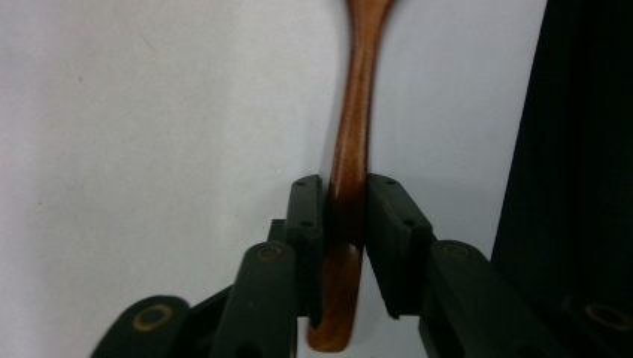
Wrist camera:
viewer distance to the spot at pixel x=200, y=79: 104 millimeters
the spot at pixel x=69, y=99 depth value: 105 millimeters
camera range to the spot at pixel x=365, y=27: 100 millimeters
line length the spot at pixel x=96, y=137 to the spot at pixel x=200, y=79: 40 millimeters
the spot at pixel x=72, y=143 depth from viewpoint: 107 millimeters
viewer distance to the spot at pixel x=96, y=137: 107 millimeters
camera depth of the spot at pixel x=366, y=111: 105 millimeters
